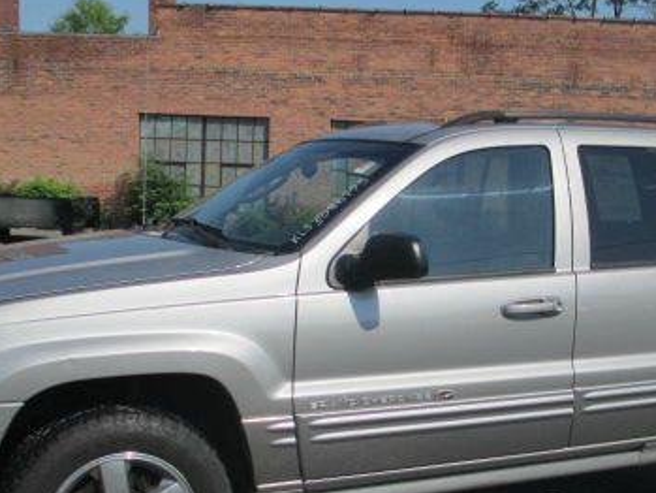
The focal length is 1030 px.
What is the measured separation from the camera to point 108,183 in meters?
25.8

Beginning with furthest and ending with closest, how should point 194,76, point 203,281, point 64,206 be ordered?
point 194,76 > point 64,206 > point 203,281

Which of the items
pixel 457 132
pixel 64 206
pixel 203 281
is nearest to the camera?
pixel 203 281

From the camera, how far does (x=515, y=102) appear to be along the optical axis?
24180mm

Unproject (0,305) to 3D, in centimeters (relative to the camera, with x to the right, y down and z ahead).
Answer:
(-106, 20, 343)

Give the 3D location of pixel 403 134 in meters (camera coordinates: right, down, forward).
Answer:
(0.33, -0.48, 4.50)

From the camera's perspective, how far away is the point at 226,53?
2506 cm

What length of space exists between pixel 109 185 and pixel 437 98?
8250 mm

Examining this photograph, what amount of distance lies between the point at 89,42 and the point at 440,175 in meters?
22.7

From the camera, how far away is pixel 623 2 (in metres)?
46.1

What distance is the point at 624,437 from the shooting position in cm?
442

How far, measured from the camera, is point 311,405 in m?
3.74

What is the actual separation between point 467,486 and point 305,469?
744 mm

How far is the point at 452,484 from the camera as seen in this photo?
407cm

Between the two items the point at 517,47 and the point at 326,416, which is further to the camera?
the point at 517,47

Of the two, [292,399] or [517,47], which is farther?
[517,47]

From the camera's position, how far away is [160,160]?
2558 cm

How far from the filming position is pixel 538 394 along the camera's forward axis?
163 inches

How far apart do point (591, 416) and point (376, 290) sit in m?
1.17

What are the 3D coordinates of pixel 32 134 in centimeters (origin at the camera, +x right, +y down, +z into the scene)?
(-721, -271, 2604)

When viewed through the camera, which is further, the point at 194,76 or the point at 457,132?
the point at 194,76

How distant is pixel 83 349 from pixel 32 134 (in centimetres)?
2368

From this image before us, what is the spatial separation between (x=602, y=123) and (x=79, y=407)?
115 inches
